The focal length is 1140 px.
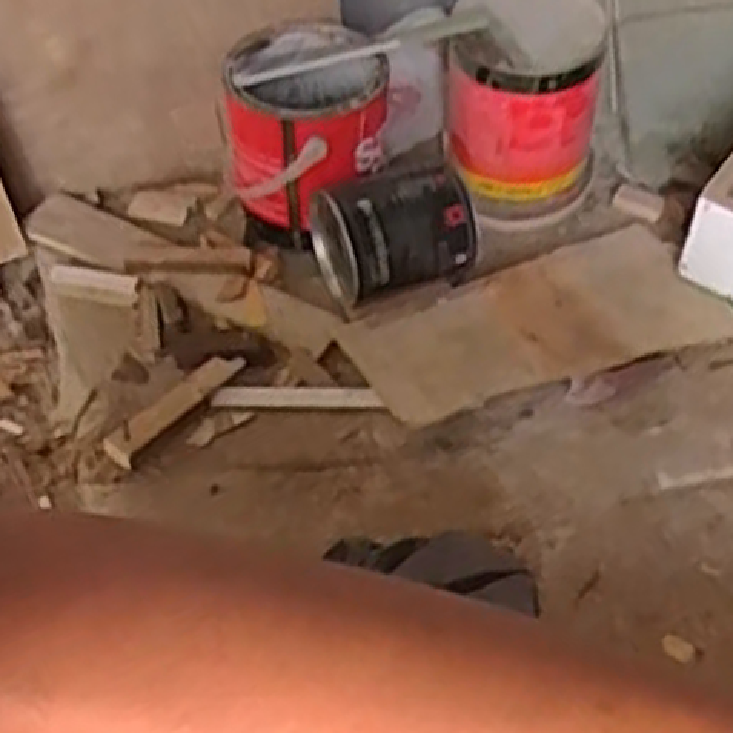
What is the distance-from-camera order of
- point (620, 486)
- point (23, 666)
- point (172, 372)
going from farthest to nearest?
point (172, 372) → point (620, 486) → point (23, 666)

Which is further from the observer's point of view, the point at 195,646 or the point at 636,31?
the point at 636,31

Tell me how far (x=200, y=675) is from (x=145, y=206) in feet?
3.319

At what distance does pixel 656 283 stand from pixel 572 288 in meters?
0.088

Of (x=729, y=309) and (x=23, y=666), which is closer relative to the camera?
(x=23, y=666)

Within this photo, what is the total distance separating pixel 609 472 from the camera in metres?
0.940

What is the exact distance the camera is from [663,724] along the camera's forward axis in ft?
0.716

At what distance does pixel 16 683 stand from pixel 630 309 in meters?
0.913

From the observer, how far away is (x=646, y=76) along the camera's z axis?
46.71 inches

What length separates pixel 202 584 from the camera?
226 mm

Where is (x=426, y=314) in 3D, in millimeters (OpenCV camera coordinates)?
(55, -47, 1044)

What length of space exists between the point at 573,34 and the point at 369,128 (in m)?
0.246

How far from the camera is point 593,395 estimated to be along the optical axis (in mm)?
995

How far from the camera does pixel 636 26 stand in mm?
1181

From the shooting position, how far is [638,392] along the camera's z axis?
0.999 metres

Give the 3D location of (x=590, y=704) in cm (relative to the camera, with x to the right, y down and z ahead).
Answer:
(4.4, 6.6, 21.8)

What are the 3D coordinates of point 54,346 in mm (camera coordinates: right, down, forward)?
(-291, -18, 1077)

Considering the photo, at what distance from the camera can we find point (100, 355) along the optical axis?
3.523 feet

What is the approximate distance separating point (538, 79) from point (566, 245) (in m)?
0.159

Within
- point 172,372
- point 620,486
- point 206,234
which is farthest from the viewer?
point 206,234

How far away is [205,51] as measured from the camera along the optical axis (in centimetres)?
114.0
